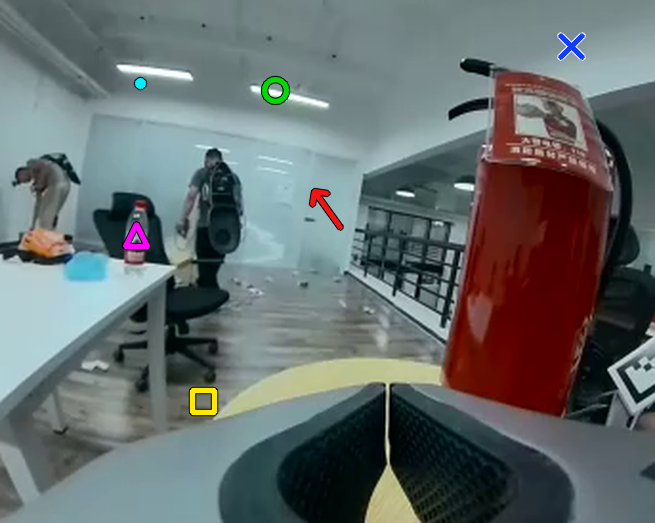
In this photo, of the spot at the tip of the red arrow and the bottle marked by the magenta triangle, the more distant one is the spot at the tip of the red arrow.
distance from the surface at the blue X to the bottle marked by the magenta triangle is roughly 2.9 m
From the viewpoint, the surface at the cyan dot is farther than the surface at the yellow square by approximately 3.1 m.
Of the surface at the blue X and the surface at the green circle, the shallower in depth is the surface at the blue X.
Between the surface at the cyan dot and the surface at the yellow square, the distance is 5.8 m.
